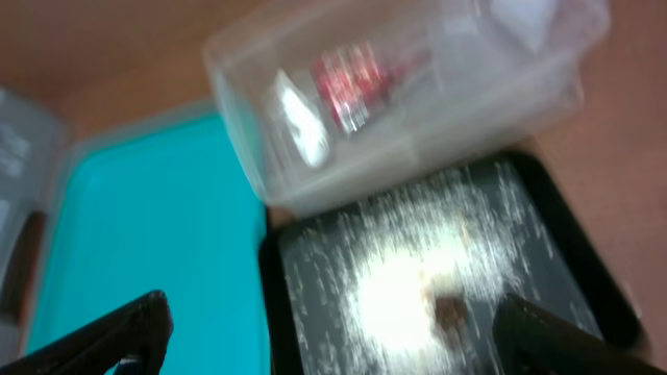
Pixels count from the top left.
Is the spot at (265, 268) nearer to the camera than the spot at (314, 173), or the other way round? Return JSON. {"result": "spot at (265, 268)"}
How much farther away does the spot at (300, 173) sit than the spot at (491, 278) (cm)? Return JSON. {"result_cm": 9.3}
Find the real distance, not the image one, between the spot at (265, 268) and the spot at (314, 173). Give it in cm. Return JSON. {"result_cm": 11.9}
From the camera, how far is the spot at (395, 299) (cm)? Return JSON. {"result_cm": 31.3}
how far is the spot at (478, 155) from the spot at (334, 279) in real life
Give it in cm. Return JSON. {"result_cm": 19.3}
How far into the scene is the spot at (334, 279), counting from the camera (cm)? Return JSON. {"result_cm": 33.8}
